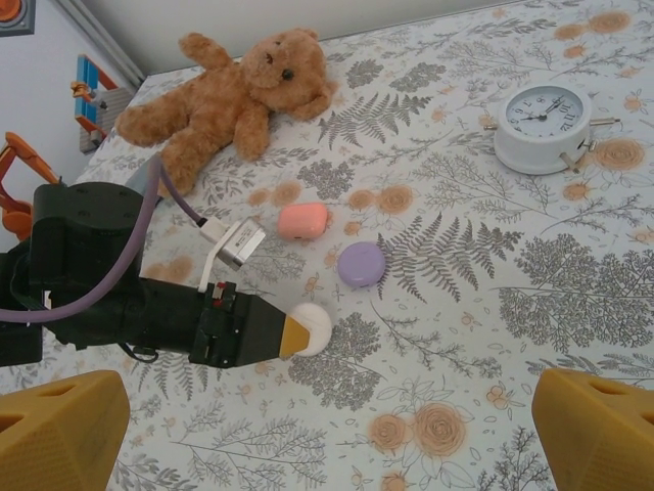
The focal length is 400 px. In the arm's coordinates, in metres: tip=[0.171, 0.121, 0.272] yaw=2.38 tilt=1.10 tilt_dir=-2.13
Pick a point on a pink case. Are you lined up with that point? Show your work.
Pink case: at (302, 219)
Going straight down, the gripper lands at: (463, 475)
Offset right in the picture ≈ -0.127 m
Offset up in the picture ≈ 0.259 m
Picture right, in the arm's axes = (cos(yaw), sin(yaw)) = (cos(2.38), sin(2.38)) = (-0.724, 0.690)
Picture up, in the arm's axes = (-sin(yaw), cos(yaw)) = (-0.690, -0.724)
Move = offset right × picture right + offset up × picture up = -0.127 × (-0.724, 0.690) + 0.259 × (-0.690, -0.724) = (-0.087, -0.275) m
New position = tip + move = (0.171, 0.121) + (-0.087, -0.275) = (0.084, -0.154) m
Distance to move = √((-0.087)² + (-0.275)²) = 0.288 m
Lined up (within 0.02 m)? 0.288 ≥ 0.02, so no
